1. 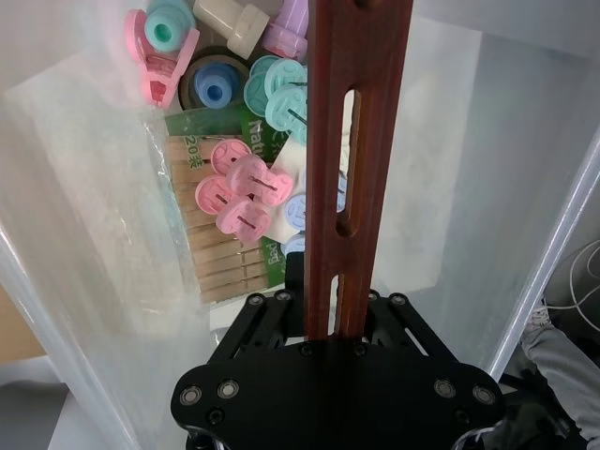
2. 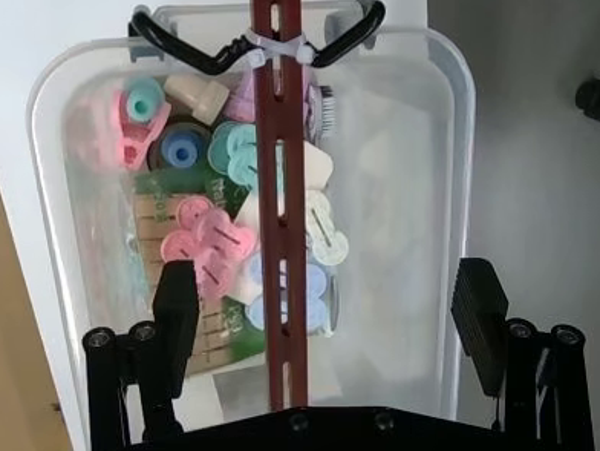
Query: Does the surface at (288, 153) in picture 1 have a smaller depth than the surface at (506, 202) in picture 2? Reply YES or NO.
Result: YES
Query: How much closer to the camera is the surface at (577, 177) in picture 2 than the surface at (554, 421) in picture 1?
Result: 9.3 inches
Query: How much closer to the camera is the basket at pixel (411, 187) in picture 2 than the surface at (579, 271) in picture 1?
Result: 32.0 inches
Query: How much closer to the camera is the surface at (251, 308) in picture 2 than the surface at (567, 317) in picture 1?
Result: 34.9 inches
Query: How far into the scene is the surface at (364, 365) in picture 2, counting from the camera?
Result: about 19.3 inches
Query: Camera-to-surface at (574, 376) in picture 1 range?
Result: about 43.7 inches
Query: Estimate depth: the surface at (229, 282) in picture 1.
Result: about 11.1 inches
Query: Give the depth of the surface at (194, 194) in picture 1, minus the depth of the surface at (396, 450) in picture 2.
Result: 4.6 inches
